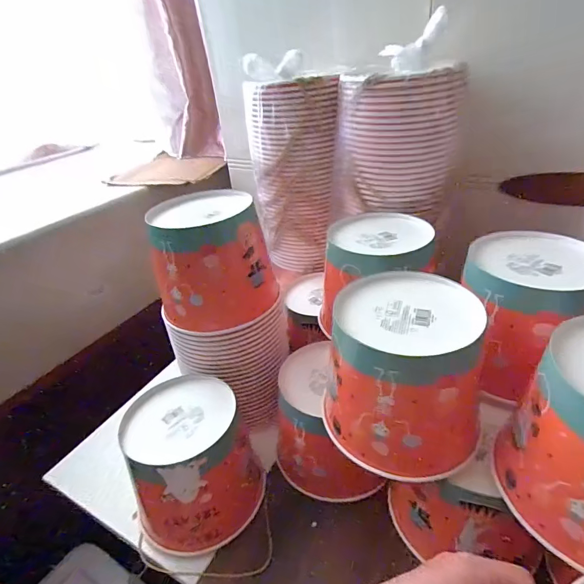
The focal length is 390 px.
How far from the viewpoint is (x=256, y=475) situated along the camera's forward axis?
49.7 centimetres

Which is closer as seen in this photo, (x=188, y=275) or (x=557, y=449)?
(x=557, y=449)

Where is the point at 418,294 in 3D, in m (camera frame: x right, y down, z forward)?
(0.122, 0.002, 0.377)

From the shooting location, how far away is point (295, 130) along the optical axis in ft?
1.926

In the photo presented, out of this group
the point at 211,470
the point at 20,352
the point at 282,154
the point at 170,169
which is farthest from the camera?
the point at 170,169

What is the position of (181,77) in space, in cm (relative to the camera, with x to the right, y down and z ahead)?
(-30.3, -58.6, 106.3)

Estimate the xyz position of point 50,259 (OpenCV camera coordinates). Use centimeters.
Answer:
(-47.5, -6.4, 76.8)

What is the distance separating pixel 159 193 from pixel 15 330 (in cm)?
43.9

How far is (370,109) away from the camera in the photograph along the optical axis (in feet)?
1.684

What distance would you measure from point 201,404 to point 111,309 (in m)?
0.592

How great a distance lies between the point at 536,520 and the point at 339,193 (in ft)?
1.487

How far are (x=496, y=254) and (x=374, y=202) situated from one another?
7.65 inches

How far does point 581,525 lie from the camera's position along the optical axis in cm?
27.6

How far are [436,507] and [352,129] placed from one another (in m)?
0.467

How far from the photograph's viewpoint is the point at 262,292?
50.6cm

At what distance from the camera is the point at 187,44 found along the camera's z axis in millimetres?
1029

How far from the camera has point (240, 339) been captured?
0.510 meters

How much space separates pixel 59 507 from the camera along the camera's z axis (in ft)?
2.309

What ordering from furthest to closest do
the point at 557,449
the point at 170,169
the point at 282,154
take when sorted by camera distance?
the point at 170,169
the point at 282,154
the point at 557,449

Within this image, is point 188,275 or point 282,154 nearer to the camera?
point 188,275

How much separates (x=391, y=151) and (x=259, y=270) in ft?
0.800

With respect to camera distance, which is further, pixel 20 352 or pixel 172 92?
pixel 172 92

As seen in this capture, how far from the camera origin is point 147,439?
1.385 feet
